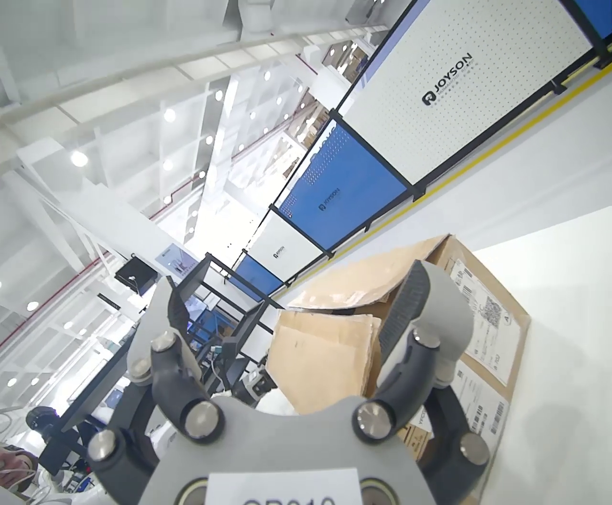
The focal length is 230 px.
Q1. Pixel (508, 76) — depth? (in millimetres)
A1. 1453 millimetres

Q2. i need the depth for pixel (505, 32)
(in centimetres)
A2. 129.8 centimetres

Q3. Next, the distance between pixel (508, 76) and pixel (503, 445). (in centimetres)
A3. 230.9 centimetres

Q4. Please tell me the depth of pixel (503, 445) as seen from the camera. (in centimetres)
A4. 21.4 centimetres

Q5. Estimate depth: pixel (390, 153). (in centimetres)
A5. 221.8 centimetres

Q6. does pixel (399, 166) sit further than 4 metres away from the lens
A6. no

